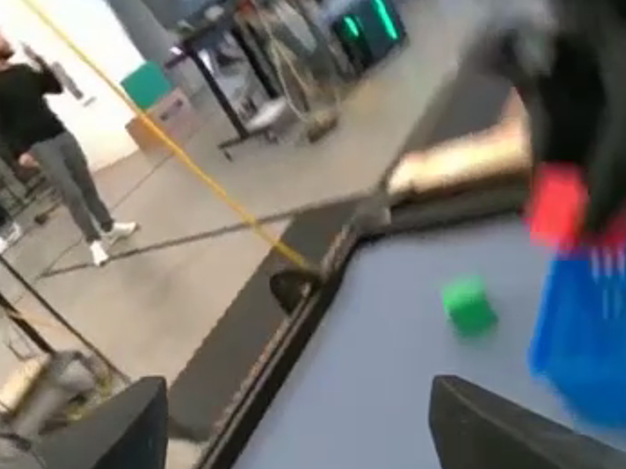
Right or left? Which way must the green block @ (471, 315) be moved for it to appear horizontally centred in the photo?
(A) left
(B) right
(A) left
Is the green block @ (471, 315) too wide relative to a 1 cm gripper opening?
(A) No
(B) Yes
(B) Yes
